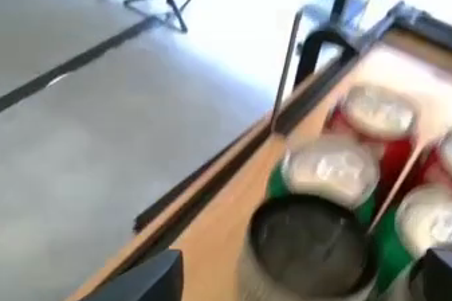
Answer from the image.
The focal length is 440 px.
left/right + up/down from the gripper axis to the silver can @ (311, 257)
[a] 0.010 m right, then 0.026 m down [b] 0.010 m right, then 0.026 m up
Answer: a
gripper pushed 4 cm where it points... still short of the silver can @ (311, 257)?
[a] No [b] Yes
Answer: b
